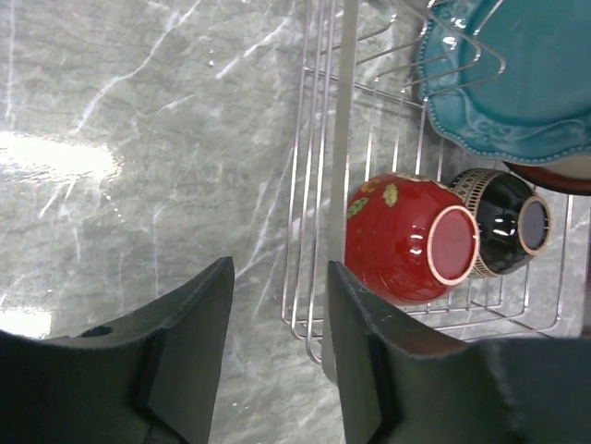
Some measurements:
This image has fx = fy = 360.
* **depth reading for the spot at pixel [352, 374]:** 8 cm
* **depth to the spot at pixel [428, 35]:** 34 cm
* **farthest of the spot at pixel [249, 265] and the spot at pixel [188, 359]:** the spot at pixel [249, 265]
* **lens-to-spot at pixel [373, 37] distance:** 34 cm
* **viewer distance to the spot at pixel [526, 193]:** 32 cm
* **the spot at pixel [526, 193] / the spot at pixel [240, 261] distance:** 26 cm
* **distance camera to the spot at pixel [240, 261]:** 28 cm
